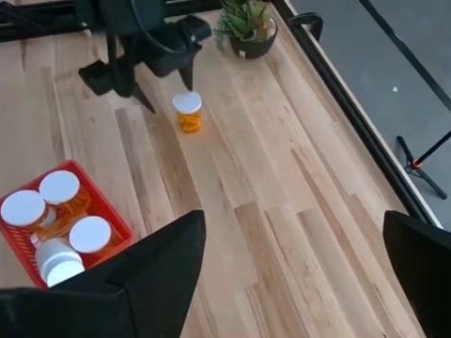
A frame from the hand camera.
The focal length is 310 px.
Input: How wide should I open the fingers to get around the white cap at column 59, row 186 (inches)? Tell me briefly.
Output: I'd put it at 1.7 in.
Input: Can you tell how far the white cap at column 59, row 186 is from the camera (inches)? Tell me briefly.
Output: Maybe 14.5 in.
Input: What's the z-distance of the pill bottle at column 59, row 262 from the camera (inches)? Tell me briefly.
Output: Approximately 13.2 in.
